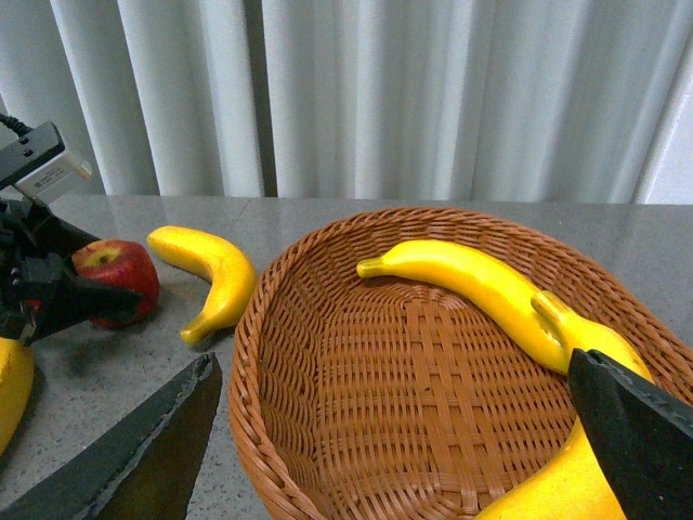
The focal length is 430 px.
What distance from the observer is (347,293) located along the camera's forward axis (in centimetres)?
38.0

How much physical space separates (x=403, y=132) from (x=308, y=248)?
13.15 inches

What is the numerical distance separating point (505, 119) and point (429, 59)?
0.443 feet

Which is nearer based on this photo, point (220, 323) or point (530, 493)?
point (530, 493)

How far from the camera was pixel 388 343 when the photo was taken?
330 millimetres

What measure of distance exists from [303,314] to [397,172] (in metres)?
0.367

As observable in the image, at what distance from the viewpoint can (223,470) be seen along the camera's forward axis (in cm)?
24.9

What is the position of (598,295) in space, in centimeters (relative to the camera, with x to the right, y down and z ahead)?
(18.0, 2.1, 30.7)

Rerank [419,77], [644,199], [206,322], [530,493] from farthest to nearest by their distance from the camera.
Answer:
[644,199] > [419,77] > [206,322] > [530,493]

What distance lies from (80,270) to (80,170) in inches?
3.58

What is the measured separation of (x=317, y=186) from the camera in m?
0.647

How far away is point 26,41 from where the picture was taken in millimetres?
548

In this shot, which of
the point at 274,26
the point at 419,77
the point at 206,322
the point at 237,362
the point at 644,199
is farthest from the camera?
the point at 644,199

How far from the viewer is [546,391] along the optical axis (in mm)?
289

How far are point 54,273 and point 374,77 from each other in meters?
0.435

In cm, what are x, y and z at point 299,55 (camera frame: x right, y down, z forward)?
(-6.1, -26.6, 54.5)

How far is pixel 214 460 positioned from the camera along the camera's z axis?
0.834 ft

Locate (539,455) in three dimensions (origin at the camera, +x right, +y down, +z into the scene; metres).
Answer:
(0.111, 0.110, 0.246)

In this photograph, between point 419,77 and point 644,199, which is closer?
point 419,77

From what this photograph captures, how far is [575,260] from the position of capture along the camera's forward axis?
0.335 metres

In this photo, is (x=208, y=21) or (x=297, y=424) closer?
(x=297, y=424)

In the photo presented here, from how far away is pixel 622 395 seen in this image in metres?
0.083

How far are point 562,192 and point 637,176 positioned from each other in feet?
0.325
